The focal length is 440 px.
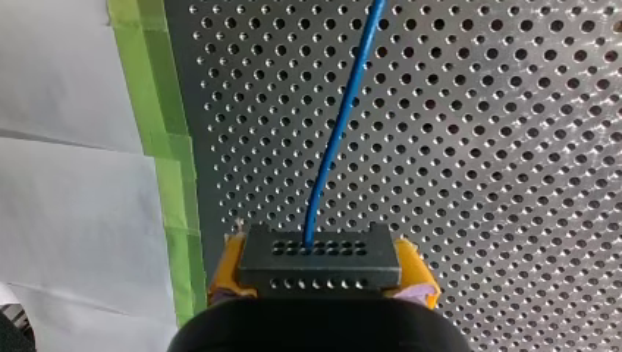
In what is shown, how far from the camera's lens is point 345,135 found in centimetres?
38.7

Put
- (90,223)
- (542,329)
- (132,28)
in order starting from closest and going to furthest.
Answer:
(132,28)
(542,329)
(90,223)

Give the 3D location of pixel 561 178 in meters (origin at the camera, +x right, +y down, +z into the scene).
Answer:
(0.203, -0.008, 0.362)

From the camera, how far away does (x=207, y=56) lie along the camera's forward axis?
369 millimetres

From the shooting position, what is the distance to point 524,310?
0.434 m

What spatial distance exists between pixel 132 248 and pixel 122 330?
0.154 meters

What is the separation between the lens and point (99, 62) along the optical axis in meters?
0.393

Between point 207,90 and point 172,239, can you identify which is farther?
point 172,239

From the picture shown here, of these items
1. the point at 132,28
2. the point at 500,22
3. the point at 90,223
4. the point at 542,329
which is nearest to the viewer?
the point at 500,22

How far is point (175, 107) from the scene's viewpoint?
1.309 ft

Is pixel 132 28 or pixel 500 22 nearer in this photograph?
pixel 500 22

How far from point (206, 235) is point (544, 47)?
0.350 metres

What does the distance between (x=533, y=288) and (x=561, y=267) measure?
32 mm

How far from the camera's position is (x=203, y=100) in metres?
0.390

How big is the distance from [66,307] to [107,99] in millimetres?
346

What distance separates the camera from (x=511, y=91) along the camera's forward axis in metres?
0.337

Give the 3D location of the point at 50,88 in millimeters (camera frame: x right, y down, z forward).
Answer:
(-247, -94, 418)

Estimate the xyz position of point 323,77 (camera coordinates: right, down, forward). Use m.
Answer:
(0.009, -0.091, 0.359)

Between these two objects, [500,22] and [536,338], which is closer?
[500,22]

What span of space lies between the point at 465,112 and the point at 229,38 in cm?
19.8

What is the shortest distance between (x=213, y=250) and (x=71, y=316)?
0.941 ft

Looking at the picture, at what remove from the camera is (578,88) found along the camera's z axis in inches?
12.87

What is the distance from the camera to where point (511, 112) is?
0.346 m
